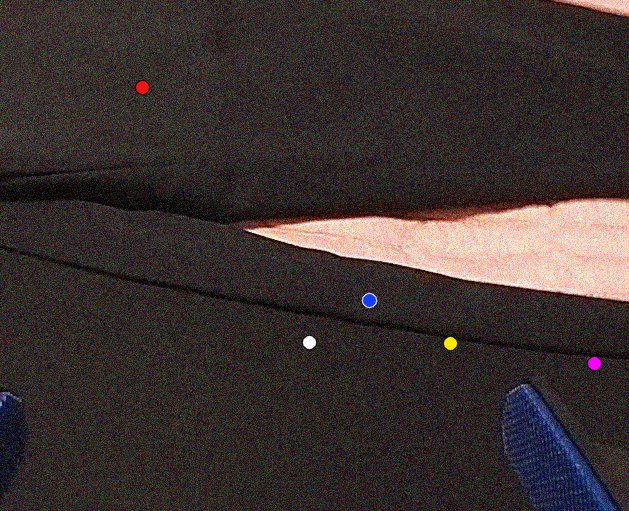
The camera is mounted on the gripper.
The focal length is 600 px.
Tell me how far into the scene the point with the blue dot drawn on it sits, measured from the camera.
about 0.199 metres

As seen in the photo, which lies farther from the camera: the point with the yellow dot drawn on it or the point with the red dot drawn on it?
the point with the red dot drawn on it

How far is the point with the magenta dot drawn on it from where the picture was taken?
about 0.199 metres

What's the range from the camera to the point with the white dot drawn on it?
about 0.188 metres

